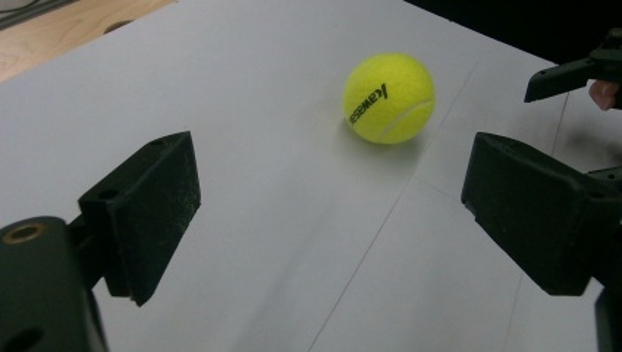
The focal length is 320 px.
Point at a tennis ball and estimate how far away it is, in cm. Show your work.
Position in the image: (389, 100)
Edges: (389, 53), (389, 143)
Size in the image = 143 − 53 = 90 px
Actual size ≈ 6.1 cm
Distance from the camera = focal length × actual size ÷ size in the image = 320 × 6.1 ÷ 90 = 21.7 cm
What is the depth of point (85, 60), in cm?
26.6
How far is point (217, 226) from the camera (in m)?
0.198
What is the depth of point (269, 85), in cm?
27.9
